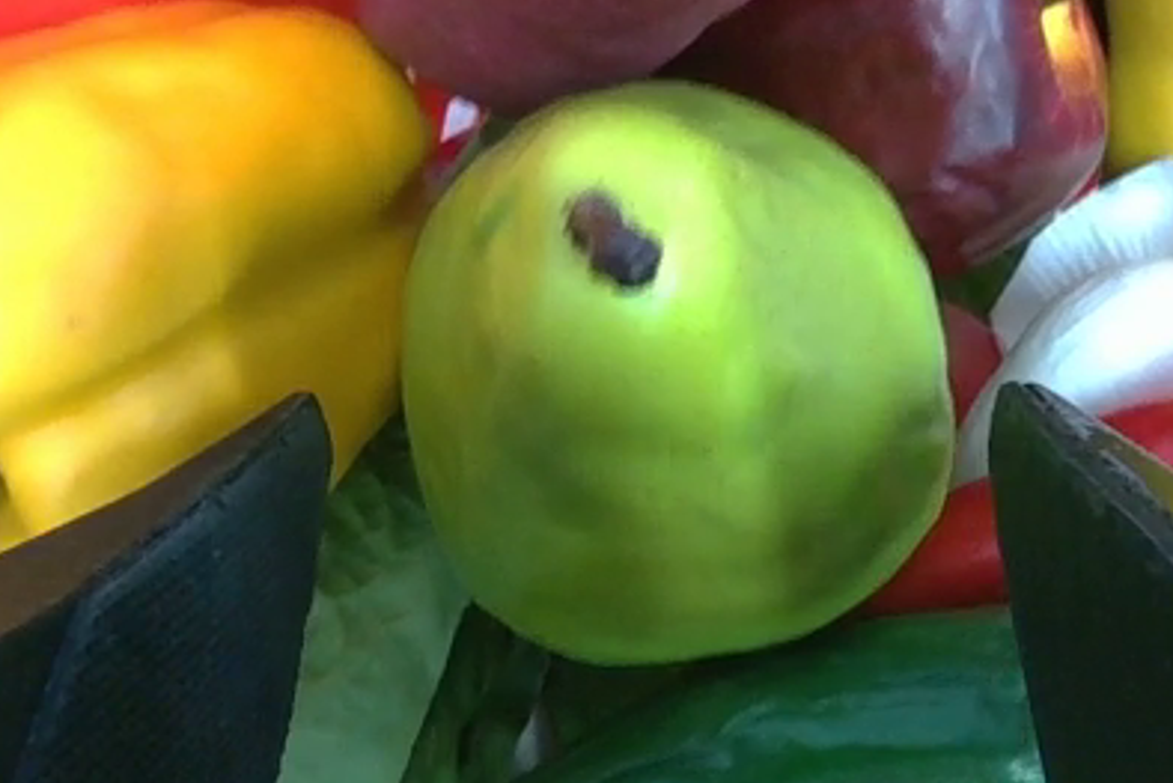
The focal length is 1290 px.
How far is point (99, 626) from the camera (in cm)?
8.6
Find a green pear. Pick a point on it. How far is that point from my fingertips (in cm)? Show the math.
Where the fingertips would meet: at (666, 418), depth ≈ 14.9 cm
Green pear: at (677, 400), depth ≈ 12.7 cm
Ahead = object depth - fingertip depth = 12.7 - 14.9 = -2.2 cm
Right of the fingertips ≈ 0.1 cm
Down from the fingertips ≈ -0.5 cm
Straight-line distance = √(ahead² + right² + down²) = √((-2.2)² + 0.1² + (-0.5)²) = 2.3 cm
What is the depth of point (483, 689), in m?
0.18
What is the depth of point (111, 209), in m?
0.14
